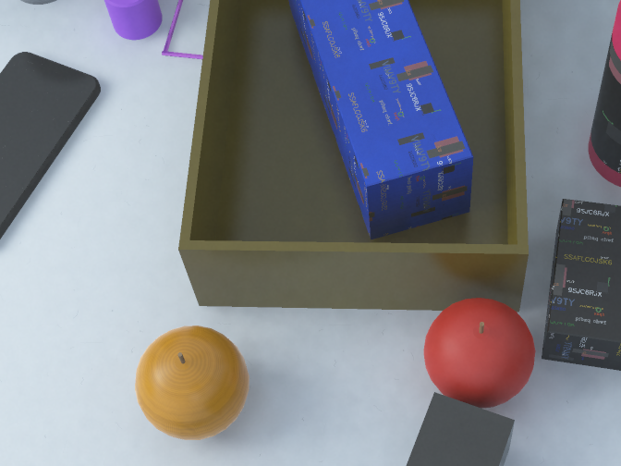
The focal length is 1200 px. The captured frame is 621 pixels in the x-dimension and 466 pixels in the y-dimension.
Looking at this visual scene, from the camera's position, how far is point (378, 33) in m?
0.768

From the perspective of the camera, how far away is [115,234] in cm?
79.2

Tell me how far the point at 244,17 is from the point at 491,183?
0.734 ft

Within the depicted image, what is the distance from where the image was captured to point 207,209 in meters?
0.752

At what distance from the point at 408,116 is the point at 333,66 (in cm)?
6.2

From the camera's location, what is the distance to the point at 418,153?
72.1cm

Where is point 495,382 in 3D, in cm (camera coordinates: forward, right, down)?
(67.0, 10.3, 8.3)

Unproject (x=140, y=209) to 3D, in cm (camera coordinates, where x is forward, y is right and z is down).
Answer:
(80.0, -11.4, -1.6)

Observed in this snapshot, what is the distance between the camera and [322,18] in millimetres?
778

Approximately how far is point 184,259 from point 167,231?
0.087 meters

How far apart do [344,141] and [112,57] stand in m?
0.205

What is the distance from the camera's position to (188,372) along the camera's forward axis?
67.3 centimetres

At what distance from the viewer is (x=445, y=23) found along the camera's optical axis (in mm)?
852

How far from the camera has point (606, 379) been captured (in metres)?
0.715

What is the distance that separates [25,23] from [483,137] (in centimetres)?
34.9

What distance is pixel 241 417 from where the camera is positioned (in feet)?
2.368

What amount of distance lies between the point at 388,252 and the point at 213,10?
0.699 feet

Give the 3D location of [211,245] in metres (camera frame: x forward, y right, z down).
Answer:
(0.695, -0.058, 0.007)
